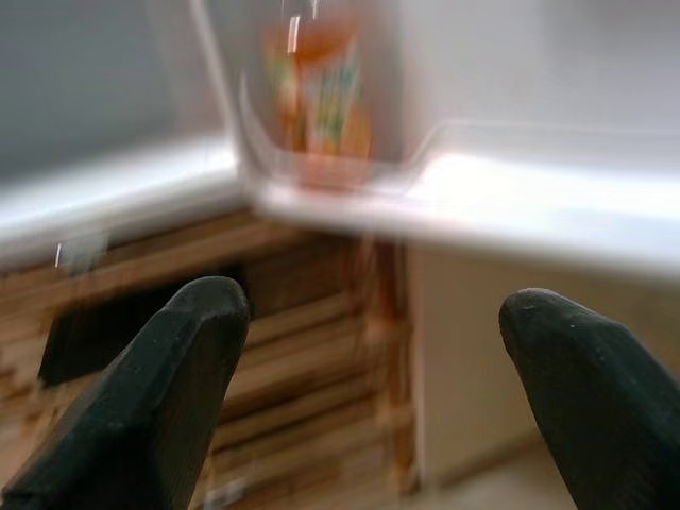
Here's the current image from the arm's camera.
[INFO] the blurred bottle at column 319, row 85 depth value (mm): 267
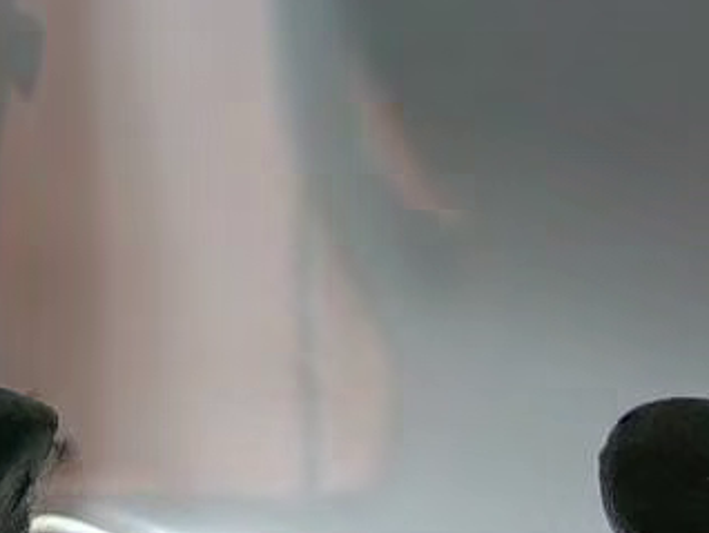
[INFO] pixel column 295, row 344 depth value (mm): 202
